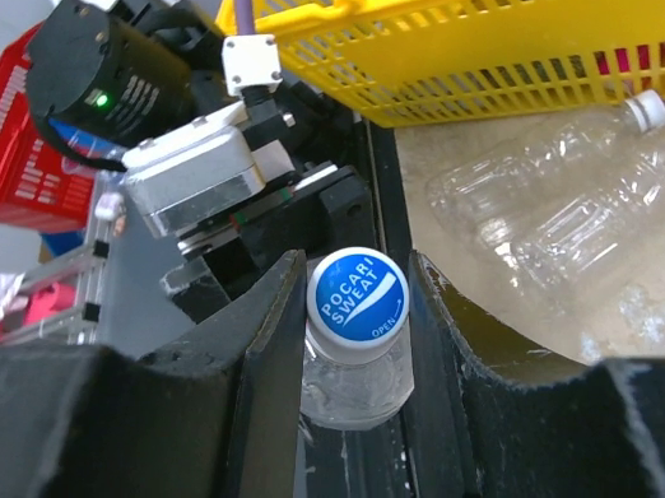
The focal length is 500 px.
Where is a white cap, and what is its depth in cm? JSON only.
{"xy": [647, 106], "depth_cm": 41.0}
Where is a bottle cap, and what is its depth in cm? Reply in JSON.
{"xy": [358, 287], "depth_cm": 12.1}
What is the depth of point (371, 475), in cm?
45.5
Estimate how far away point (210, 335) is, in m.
0.084
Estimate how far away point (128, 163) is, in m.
0.169
